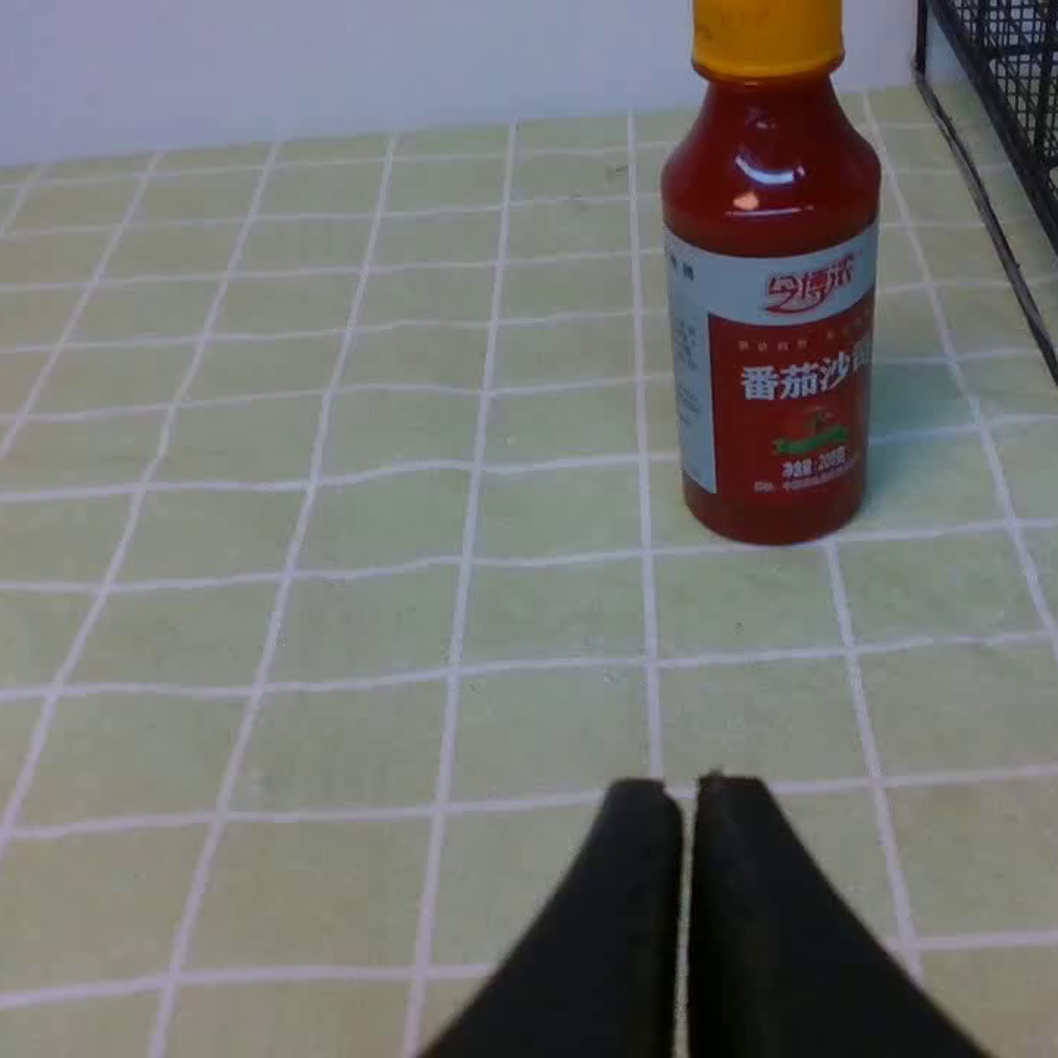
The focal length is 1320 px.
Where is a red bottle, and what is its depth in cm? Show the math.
Location: (772, 171)
Endpoints: (670, 271), (875, 271)
Span in pixels = 875 - 670 = 205 px
Actual span: about 4.8 cm
Depth = focal length * actual span / span in pixels = 1320 * 4.8 / 205 = 30.9 cm
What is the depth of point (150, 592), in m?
0.352
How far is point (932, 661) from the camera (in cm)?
31.7
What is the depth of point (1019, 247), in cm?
45.2
